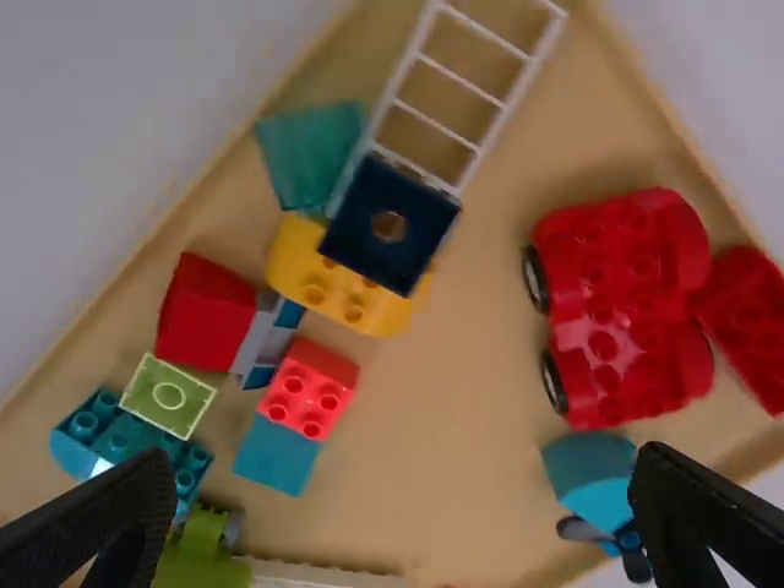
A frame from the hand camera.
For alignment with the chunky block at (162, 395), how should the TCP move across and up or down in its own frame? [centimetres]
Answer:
10 centimetres left, then 5 centimetres down
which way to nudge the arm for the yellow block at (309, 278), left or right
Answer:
left
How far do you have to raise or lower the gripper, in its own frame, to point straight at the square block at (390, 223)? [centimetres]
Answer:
3 centimetres up
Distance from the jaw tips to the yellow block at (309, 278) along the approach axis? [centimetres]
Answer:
10 centimetres
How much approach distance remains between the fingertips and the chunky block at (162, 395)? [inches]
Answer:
4 inches
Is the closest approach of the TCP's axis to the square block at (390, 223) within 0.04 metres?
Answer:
yes
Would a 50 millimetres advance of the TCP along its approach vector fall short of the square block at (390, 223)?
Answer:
yes
